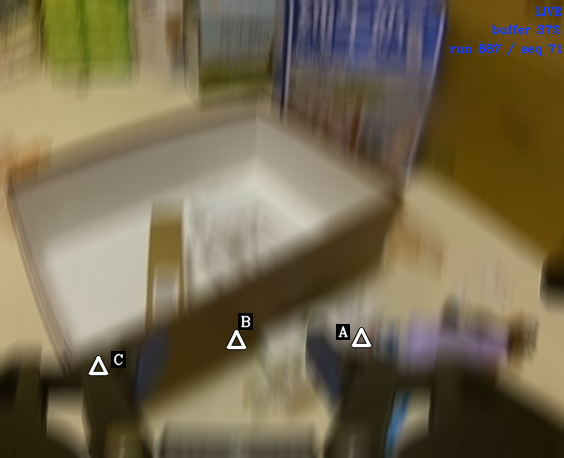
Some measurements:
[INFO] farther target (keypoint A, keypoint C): Keypoint A
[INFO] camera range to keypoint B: 13 in
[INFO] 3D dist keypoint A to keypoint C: 12 in
